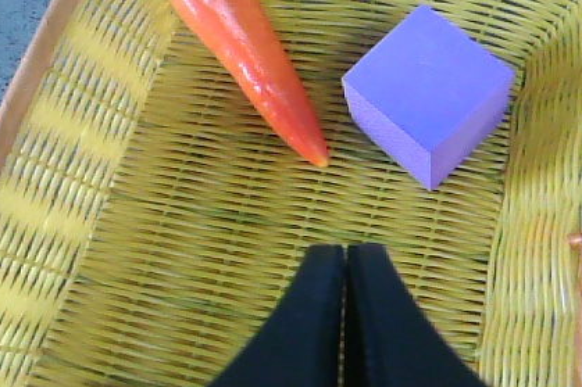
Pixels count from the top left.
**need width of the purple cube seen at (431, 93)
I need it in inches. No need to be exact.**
3 in

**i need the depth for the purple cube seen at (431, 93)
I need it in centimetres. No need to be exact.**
33 cm

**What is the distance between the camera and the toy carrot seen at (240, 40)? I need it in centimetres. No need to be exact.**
37 cm

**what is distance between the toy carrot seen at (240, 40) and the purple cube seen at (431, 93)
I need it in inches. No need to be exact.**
4 in

